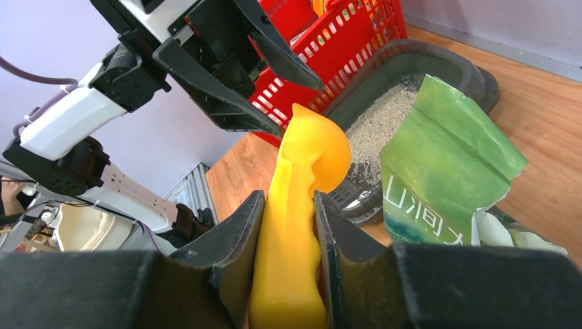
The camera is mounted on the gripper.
Pixel x=380, y=240 or pixel x=407, y=64, which one's closer? Use a full sentence.
Of the two, pixel x=407, y=64 and pixel x=380, y=240, the one nearest the camera is pixel x=380, y=240.
For pixel x=567, y=35 and pixel x=292, y=240, which is farther from the camera? Use a full sentence.
Of the pair pixel x=567, y=35 and pixel x=292, y=240, the one farther out is pixel x=567, y=35.
How far is pixel x=51, y=157 from where the picture was taken? Use a full sentence.
From the lens, pixel x=51, y=157 is about 0.443 m away.
